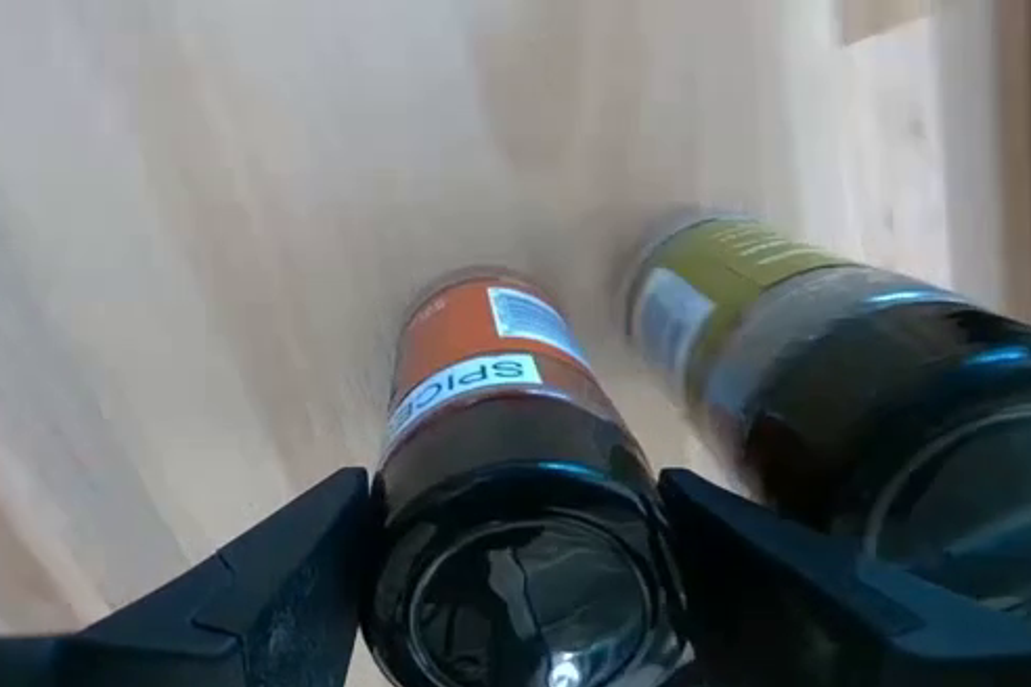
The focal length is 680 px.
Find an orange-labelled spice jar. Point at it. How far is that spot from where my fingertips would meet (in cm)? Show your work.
Where the fingertips would meet: pixel (518, 495), depth ≈ 10.9 cm
Orange-labelled spice jar: pixel (499, 503), depth ≈ 8.2 cm
Ahead = object depth − fingertip depth = 8.2 − 10.9 = -2.7 cm
Right of the fingertips ≈ -0.5 cm
Down from the fingertips ≈ -0.4 cm
Straight-line distance = √(ahead² + right² + down²) = √((-2.7)² + (-0.5)² + (-0.4)²) = 2.8 cm
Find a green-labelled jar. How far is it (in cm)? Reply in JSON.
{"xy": [860, 399], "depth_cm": 8.8}
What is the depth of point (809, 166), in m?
0.211
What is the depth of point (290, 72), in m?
0.158
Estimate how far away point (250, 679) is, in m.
0.059
